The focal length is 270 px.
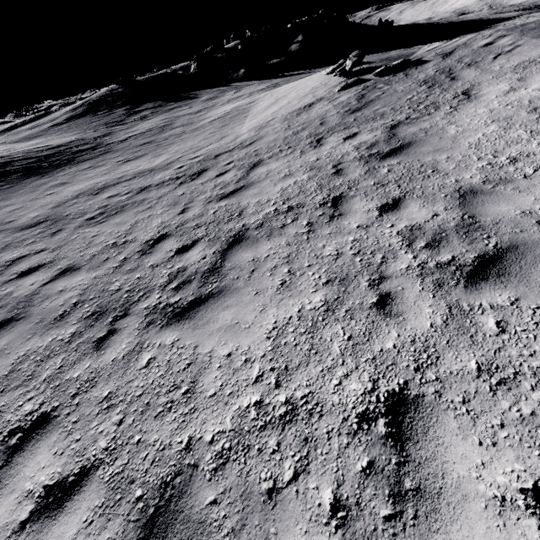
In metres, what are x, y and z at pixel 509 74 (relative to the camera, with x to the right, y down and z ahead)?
(6.54, -5.34, 7.38)

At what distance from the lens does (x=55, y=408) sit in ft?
11.2

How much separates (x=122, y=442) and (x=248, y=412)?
1.39 meters

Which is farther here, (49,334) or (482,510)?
(49,334)

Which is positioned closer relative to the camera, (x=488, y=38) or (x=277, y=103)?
(x=488, y=38)

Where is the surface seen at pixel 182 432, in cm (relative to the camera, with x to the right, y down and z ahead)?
(-90, 166, 277)

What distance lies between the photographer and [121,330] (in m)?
4.26

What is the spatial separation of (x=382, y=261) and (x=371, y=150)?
416 cm

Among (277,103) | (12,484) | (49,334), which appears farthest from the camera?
(277,103)

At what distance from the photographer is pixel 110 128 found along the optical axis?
2084 cm

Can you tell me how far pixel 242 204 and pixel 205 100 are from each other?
2232 cm

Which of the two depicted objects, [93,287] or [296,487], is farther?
[93,287]

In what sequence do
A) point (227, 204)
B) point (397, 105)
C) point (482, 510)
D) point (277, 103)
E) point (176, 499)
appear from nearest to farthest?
point (482, 510)
point (176, 499)
point (227, 204)
point (397, 105)
point (277, 103)

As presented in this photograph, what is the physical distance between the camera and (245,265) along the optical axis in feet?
15.5

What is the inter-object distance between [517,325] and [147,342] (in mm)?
4475

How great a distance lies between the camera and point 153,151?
1348 centimetres

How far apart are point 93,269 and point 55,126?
29.3m

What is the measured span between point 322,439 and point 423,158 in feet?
19.5

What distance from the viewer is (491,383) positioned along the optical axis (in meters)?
2.39

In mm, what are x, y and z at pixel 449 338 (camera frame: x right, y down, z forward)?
(1860, 713, 2801)

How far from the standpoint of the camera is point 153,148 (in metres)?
14.0

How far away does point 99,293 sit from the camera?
205 inches

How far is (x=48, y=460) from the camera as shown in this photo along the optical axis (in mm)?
2906
